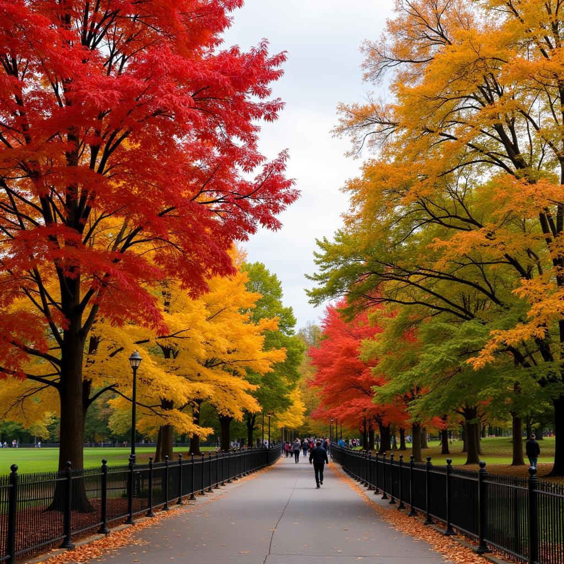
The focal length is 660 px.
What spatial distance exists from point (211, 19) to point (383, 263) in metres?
10.8

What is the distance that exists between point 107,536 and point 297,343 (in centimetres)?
3574

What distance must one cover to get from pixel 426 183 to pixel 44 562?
1407cm

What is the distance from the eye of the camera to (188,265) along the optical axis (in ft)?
47.2

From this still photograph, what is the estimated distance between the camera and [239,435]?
58562 millimetres

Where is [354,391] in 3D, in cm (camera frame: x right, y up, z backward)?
(460, -690, -4194)

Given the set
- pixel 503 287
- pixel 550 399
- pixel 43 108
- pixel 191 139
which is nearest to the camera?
pixel 43 108

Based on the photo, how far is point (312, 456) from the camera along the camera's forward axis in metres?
24.8

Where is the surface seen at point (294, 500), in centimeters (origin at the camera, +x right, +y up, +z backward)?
(37, -622, -1889)

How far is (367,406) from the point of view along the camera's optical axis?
37812 millimetres

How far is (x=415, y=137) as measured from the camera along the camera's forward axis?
21.1 metres

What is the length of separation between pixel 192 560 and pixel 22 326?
18.6 feet

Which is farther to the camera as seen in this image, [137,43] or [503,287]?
[503,287]

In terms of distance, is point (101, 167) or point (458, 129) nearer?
point (101, 167)

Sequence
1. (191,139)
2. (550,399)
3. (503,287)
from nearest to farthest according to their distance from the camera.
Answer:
1. (191,139)
2. (550,399)
3. (503,287)

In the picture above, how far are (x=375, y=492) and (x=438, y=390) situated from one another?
4.77 metres

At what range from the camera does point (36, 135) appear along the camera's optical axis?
37.4 feet

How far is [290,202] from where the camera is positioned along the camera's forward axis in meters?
14.4

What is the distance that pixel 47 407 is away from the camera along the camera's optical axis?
64.2 feet

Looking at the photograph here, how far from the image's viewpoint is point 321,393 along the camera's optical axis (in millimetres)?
44062

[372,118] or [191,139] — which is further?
[372,118]

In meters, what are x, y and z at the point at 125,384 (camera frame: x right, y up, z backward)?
(-4.45, -2.91, -18.94)

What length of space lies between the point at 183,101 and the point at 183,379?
1142cm
